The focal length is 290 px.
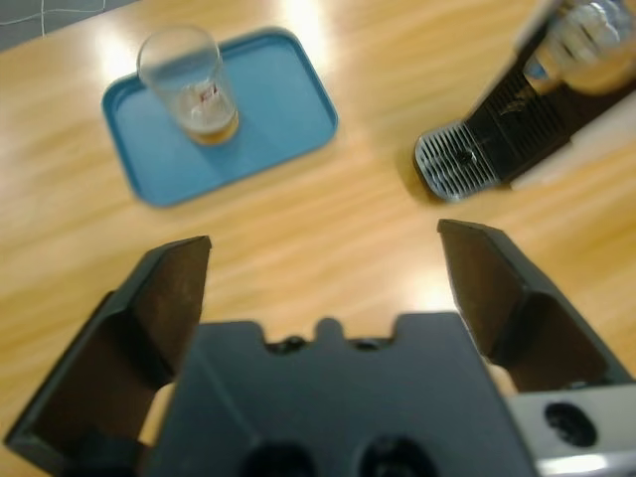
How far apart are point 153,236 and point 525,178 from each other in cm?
39.6

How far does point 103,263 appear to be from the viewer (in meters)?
0.310

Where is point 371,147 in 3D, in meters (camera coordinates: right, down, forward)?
(0.054, -0.128, 0.343)

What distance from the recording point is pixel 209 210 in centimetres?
32.4

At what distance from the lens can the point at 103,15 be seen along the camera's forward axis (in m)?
0.364

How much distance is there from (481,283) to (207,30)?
443 millimetres

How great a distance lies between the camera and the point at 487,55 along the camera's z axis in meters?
0.370

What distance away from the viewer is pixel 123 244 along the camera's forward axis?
31.4cm

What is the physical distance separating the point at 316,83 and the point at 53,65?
0.328 meters

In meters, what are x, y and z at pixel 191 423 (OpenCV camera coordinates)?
(-0.020, 0.025, 0.044)

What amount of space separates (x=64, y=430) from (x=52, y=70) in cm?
48.6

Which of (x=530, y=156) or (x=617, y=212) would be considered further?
(x=617, y=212)

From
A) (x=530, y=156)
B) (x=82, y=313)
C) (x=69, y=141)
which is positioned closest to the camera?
(x=530, y=156)

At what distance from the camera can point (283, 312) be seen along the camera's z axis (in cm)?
30.7

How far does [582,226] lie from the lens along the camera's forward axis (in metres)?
0.334

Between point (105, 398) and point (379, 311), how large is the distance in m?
0.266

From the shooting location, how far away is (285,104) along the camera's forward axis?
1.136 feet

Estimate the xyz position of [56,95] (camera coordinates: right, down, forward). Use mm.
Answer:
(-321, -194, 342)

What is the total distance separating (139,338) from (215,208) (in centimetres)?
26.8

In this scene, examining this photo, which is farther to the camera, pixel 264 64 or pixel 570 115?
pixel 264 64

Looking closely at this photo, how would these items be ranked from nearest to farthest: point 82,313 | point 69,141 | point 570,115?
point 570,115 < point 82,313 < point 69,141

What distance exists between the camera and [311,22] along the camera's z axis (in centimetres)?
37.0

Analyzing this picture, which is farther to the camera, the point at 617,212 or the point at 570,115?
the point at 617,212
